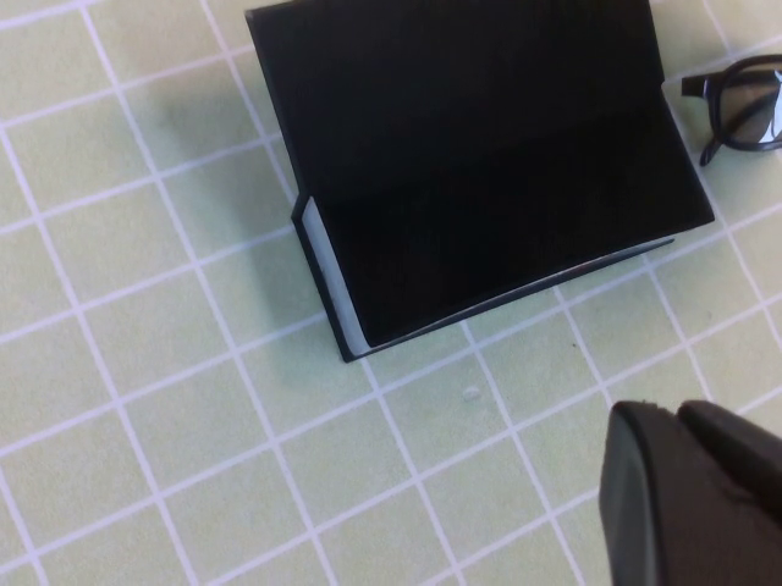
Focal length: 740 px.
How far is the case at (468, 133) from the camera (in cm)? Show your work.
Real size ≈ 16.0 cm
Opposite edges: (298, 186), (663, 74)
Size in pixels = sqrt((663 - 298)^2 + (186 - 74)^2) = 382 px
Distance = focal length * real size / size in pixels = 740 * 16.0 / 382 = 31.0 cm
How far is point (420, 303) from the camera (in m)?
0.287
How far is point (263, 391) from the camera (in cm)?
30.7
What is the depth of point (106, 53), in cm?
31.9
